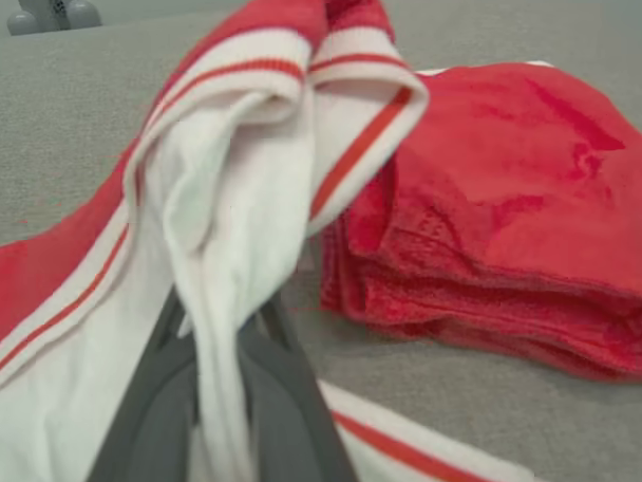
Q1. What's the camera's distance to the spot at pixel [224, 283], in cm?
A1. 8.6 centimetres.

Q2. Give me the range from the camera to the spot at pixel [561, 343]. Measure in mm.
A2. 185 millimetres.

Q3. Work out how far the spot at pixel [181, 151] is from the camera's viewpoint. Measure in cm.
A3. 9.3 centimetres.

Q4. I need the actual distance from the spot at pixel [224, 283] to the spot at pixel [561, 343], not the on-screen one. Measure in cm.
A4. 13.8 centimetres.

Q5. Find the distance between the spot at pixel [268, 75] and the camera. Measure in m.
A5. 0.094 metres.

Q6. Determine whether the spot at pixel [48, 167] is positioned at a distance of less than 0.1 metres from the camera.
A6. No.

